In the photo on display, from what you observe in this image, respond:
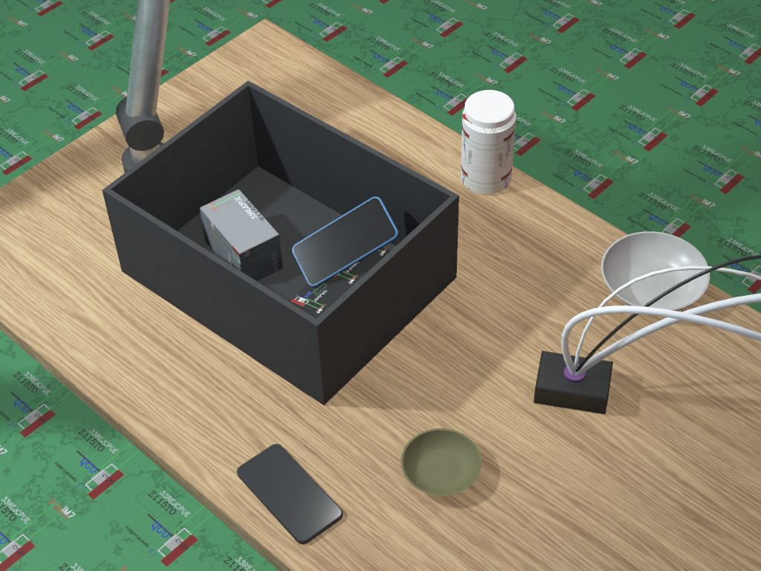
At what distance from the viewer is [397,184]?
1.953 m

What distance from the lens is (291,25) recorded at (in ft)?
11.669

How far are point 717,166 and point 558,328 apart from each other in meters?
1.378

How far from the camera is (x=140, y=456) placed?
8.744 feet

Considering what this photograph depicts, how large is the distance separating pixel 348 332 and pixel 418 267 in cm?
14.9

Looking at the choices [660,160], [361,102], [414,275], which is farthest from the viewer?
[660,160]

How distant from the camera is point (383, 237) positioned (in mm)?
1927

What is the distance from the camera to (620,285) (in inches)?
78.24

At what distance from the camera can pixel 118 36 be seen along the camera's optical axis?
11.617 feet

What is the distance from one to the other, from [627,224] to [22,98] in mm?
1517

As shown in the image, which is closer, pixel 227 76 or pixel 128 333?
pixel 128 333

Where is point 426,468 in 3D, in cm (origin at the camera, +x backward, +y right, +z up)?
(-178.8, 6.1, -23.9)

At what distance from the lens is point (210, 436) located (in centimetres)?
183.3

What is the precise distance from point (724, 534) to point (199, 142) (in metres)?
0.929

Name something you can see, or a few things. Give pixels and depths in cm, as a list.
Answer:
- jar (487, 142): 203.9 cm

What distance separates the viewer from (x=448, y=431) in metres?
1.804

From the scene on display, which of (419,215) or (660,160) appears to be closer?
(419,215)

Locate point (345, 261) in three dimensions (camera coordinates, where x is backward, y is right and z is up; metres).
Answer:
(-1.936, -0.049, 0.034)
